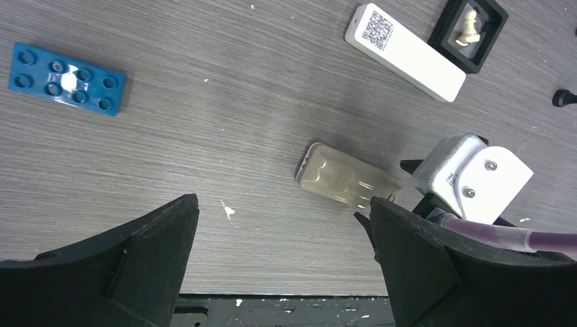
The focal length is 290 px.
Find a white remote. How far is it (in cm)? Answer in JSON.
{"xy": [377, 34], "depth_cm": 27.1}
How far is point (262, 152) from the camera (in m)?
0.290
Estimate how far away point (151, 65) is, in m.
0.234
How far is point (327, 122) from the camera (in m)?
0.305
